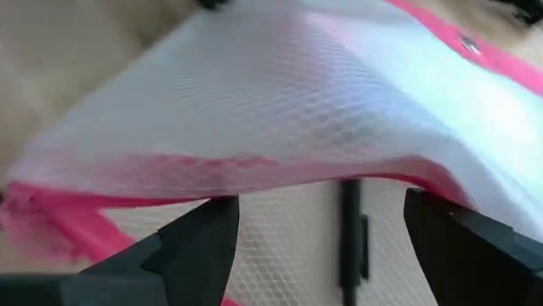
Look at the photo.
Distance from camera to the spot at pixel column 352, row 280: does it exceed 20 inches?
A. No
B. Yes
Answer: A
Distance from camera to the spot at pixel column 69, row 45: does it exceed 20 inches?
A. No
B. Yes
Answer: A
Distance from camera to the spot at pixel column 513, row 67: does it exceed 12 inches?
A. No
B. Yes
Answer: A
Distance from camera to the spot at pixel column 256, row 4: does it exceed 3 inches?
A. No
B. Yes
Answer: B
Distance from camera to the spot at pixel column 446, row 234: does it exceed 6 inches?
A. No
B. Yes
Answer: A
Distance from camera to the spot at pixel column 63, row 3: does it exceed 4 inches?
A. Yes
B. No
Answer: A
